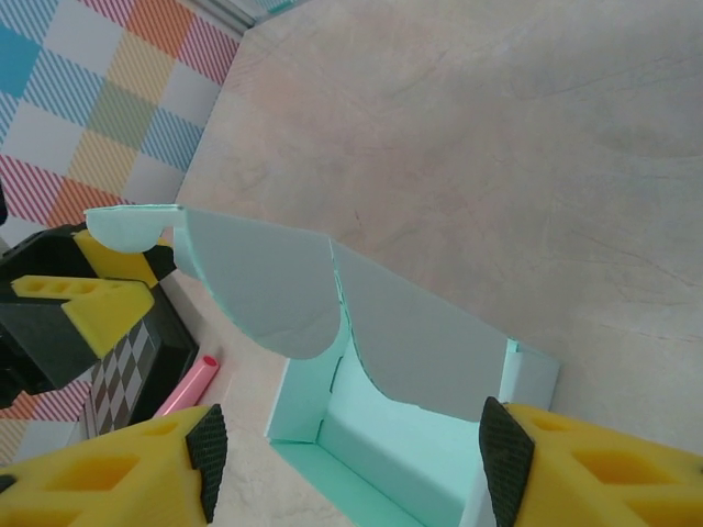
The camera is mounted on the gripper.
### Depth reading at the tray seen at column 386, row 434 (inches)? A rough figure will do. Write numbers in words.
Ten inches.

### depth from camera for the spot at pixel column 147, row 280
Use inches. A rough figure will do. Write numbers in words.
Eleven inches.

### Compute the depth of the spot at pixel column 526, row 268 in camera coordinates. Use inches. A rough figure will do. Write numbers in words.
Nine inches.

### distance from camera to the spot at pixel column 276, row 483 (inches)? A rough figure will do. Write numbers in words.
Thirteen inches.

